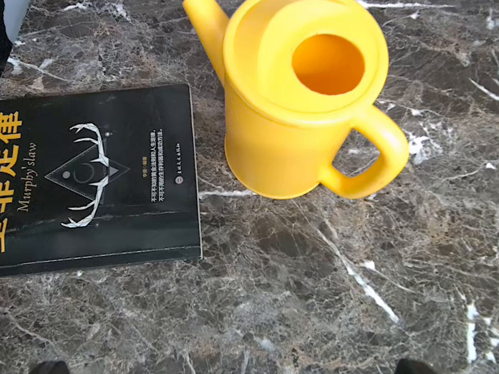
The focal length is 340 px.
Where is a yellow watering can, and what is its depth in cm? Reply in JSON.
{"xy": [299, 52], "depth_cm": 19.7}
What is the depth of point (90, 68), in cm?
33.4
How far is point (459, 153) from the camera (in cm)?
29.8
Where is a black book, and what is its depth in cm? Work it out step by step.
Location: (68, 188)
Edge pixels: (49, 97), (64, 269)
Size in the image = √((64 - 49)² + (269 - 97)²) = 173 px
Physical size ≈ 14.5 cm
Depth = focal length · physical size / size in the image = 340 · 14.5 / 173 = 28.5 cm
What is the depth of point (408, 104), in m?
0.32
